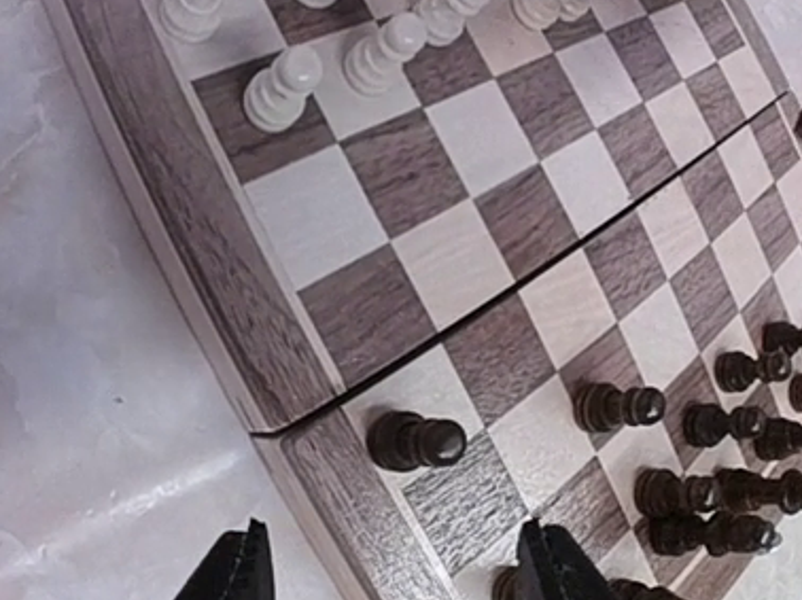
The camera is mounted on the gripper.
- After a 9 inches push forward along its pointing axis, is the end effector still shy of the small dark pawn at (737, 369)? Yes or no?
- No
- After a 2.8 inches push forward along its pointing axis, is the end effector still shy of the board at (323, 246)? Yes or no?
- Yes
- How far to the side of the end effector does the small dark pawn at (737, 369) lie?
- Right: 4.9 inches
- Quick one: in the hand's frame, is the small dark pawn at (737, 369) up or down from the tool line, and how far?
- Down: 3.0 inches
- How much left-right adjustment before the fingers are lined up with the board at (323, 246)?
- Left: 0.6 inches
